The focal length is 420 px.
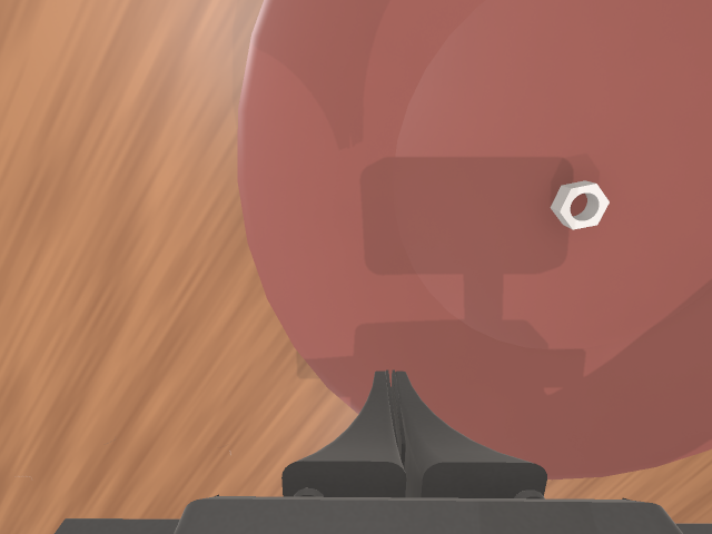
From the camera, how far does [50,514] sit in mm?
225

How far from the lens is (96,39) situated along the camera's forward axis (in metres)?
0.151

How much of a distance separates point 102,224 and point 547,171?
18.0cm

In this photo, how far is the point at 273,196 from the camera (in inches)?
5.92

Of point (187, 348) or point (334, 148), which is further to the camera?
point (187, 348)

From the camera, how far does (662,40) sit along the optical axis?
0.147m

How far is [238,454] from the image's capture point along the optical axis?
0.212 meters

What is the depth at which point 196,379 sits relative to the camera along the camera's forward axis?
0.649 feet

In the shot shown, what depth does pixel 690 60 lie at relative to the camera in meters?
0.149

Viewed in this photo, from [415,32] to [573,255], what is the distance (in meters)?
0.106

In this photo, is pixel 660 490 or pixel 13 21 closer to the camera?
pixel 13 21

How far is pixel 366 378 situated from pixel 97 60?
6.25 inches

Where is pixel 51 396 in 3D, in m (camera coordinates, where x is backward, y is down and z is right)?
(-0.201, 0.062, -0.146)

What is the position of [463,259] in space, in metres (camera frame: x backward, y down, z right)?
(-0.174, -0.003, 0.044)

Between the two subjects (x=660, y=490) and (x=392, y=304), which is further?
(x=660, y=490)

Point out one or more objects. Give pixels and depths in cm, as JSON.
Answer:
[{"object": "plate", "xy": [458, 225], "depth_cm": 16.9}, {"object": "nut", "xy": [590, 210], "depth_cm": 16.3}]

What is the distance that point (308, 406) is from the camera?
202mm

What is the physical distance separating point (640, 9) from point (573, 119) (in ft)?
0.130
